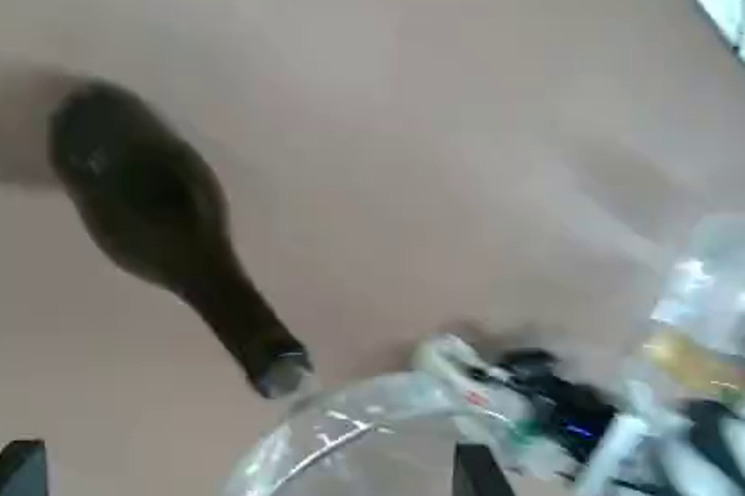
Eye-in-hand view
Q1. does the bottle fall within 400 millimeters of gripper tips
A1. yes

